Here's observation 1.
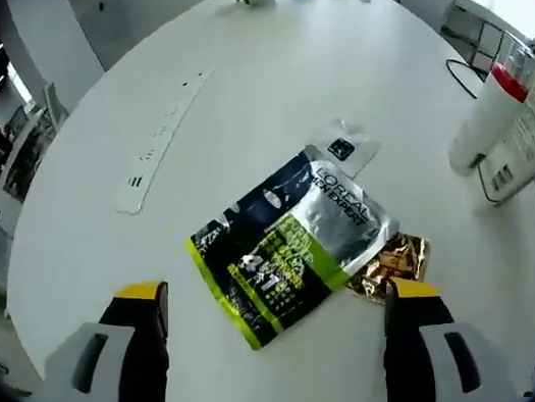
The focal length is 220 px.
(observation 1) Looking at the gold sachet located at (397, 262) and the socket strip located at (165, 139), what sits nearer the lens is the gold sachet.
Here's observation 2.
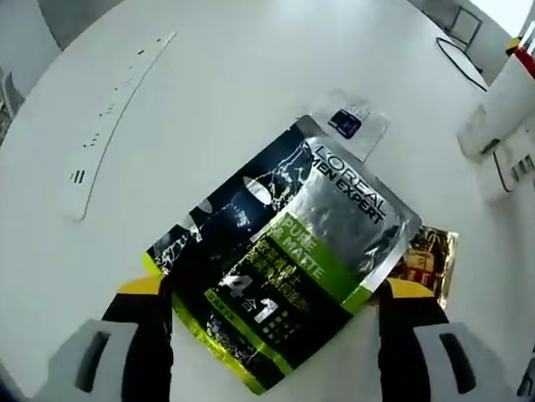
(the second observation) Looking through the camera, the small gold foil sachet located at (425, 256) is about twelve centimetres away.
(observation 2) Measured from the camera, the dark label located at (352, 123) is sixteen centimetres away.
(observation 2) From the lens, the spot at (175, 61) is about twenty centimetres away.
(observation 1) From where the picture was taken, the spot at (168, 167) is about twenty-five centimetres away.
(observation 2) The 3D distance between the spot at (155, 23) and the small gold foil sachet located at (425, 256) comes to fifty-three centimetres.
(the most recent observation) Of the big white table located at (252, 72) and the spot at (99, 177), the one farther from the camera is the big white table located at (252, 72).
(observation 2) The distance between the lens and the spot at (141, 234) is fourteen centimetres.
